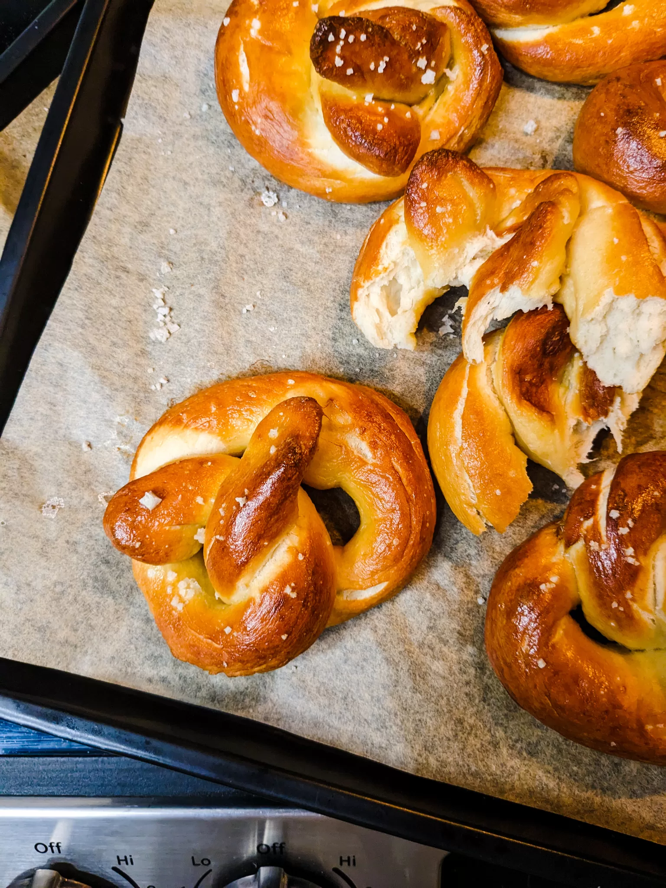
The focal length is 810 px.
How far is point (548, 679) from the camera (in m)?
0.256
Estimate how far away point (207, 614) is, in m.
0.266
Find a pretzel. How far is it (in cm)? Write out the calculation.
Pixel: (264, 520)
Edges: (144, 592), (413, 430)
Span in pixels = √((413 - 144)² + (592 - 430)²) = 314 px
True span ≈ 10.5 cm
Distance from the camera = focal length · true span / span in pixels = 810 · 10.5 / 314 = 27.1 cm
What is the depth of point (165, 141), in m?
0.316
